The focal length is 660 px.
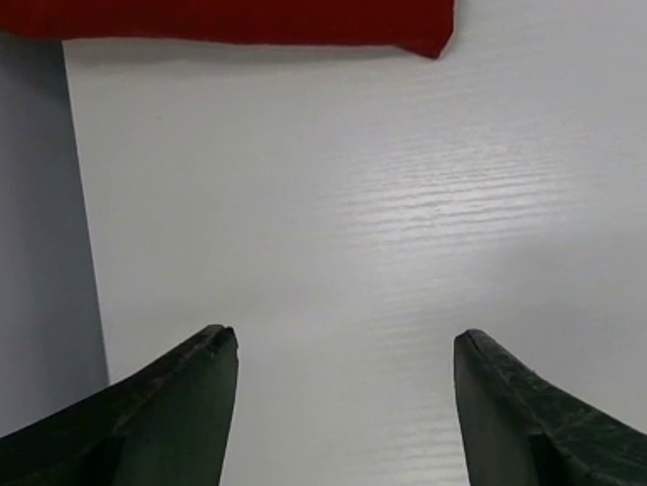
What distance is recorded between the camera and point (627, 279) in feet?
0.898

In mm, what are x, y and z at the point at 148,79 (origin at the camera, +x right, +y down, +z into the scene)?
(-87, -81, 338)

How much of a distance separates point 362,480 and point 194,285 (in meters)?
0.126

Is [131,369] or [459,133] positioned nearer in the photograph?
[459,133]

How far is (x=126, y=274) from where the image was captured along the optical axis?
0.343 meters

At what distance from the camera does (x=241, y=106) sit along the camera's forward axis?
324 mm

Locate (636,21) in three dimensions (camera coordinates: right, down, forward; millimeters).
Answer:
(132, -94, 272)

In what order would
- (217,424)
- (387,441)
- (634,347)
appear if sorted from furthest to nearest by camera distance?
(387,441) → (634,347) → (217,424)

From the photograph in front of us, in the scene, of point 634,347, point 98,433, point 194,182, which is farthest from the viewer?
point 194,182

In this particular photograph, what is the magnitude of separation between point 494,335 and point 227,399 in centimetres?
17.3

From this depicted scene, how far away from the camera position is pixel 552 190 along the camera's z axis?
11.13 inches

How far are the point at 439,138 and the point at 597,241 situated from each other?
0.083m

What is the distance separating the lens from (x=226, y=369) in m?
0.147

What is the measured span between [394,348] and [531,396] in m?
0.209

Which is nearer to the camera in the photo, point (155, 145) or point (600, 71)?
point (600, 71)

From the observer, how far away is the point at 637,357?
0.273 metres

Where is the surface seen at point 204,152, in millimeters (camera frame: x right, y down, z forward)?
(-58, -44, 330)

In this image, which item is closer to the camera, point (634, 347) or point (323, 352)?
point (634, 347)

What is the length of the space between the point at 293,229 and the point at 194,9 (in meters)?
0.106

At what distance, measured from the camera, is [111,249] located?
34.6 centimetres

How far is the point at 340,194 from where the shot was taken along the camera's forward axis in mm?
310

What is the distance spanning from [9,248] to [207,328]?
9.33 inches

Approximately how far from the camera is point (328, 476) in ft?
1.028
